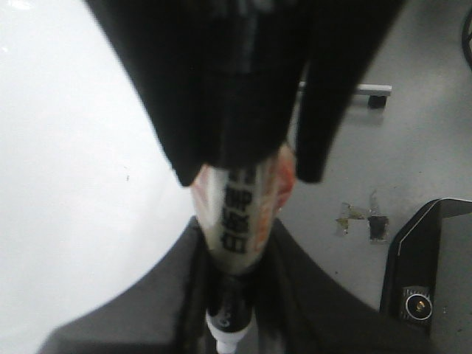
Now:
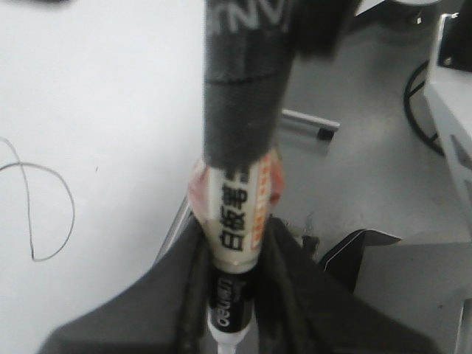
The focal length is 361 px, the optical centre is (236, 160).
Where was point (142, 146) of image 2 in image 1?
hidden
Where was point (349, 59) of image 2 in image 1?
hidden
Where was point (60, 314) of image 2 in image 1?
hidden
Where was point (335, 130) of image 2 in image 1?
[387, 94]
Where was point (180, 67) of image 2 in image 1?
hidden
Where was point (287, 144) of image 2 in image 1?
hidden
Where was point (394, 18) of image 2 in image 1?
out of view
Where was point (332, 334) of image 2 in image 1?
on the gripper
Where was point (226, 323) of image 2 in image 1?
moved
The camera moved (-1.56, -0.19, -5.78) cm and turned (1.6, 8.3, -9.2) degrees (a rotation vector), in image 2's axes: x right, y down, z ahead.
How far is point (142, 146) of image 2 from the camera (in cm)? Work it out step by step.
Match in image 1: hidden, so can't triangulate
Depth by eye: about 41.6 cm
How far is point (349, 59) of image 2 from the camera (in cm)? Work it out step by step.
Match in image 1: hidden, so can't triangulate
Depth by eye: about 154.4 cm
